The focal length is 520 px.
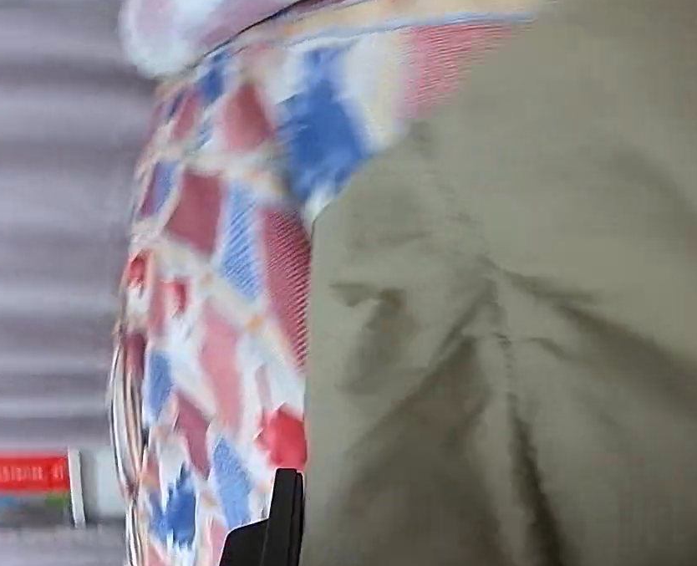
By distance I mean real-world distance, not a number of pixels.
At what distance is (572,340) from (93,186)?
3.286 ft

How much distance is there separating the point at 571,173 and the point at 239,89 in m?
0.43

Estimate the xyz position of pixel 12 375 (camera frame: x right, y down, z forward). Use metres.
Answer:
(-0.688, 0.170, 0.881)

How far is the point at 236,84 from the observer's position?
1.535 ft

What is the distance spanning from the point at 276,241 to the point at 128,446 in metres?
0.71

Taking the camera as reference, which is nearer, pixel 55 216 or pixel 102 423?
pixel 55 216

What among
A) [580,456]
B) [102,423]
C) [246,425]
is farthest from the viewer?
[102,423]

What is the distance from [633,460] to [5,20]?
42.61 inches

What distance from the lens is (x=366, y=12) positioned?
11.50 inches

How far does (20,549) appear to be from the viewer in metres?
1.07

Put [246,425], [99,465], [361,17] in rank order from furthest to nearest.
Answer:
1. [99,465]
2. [246,425]
3. [361,17]

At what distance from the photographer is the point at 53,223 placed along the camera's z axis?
87.4 cm

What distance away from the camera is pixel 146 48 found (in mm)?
776

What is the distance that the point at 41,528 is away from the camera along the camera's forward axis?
116.2 centimetres

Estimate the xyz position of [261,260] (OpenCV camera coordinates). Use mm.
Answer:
(-70, -19, 412)

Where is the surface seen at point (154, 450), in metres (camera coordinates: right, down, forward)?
(-0.329, 0.278, 0.794)

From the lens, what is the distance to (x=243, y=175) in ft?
1.45

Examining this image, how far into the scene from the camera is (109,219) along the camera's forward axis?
93.7 cm

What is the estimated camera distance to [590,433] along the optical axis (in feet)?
0.24

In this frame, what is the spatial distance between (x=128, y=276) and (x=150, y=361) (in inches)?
7.81

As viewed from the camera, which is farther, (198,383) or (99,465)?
(99,465)

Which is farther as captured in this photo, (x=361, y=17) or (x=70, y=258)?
(x=70, y=258)

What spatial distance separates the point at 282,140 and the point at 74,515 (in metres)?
1.38
